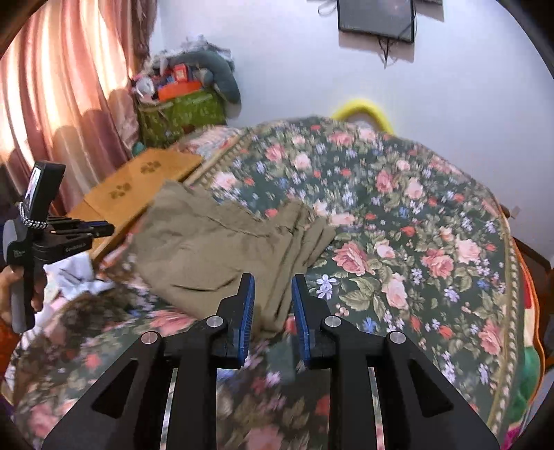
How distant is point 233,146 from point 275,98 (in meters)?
0.95

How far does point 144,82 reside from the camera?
3.777 feet

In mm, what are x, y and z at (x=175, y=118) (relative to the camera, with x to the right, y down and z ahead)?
(-618, -717, 1143)

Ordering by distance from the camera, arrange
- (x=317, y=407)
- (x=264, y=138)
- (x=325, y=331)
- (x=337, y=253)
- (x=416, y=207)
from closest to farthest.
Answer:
(x=325, y=331), (x=317, y=407), (x=337, y=253), (x=416, y=207), (x=264, y=138)

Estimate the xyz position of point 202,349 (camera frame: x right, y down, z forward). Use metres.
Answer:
(-0.023, 0.040, 0.061)

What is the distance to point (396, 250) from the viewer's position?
26.0 centimetres

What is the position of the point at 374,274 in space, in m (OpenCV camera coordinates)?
(0.115, 0.050, 0.215)

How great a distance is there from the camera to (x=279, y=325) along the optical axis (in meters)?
0.17

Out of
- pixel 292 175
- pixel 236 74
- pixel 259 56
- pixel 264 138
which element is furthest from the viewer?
pixel 236 74

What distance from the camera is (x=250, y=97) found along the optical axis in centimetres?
131.5

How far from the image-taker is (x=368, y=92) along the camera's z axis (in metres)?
0.94

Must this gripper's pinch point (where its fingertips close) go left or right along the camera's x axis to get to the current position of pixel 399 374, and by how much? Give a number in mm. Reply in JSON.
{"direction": "right", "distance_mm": 39}

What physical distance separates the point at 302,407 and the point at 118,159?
1.72 m

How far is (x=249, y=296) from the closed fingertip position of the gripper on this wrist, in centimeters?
3.3

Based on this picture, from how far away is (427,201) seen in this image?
353 millimetres

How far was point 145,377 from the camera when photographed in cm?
4.6

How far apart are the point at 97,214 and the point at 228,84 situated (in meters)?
1.22

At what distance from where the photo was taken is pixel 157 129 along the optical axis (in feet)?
4.19

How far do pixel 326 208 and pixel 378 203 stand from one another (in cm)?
11.1

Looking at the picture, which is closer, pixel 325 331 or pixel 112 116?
pixel 325 331

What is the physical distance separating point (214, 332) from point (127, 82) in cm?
191.8

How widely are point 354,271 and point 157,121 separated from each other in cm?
157.0

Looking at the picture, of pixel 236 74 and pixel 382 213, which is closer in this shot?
pixel 382 213

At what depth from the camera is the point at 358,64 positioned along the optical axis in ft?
2.79

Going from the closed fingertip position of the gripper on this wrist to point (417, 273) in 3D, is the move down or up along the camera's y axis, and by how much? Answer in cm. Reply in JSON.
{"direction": "down", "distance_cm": 2.4}

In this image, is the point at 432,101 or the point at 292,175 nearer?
the point at 292,175

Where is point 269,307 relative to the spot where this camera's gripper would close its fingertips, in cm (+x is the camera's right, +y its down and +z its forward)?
(-0.3, 3.0, 4.6)
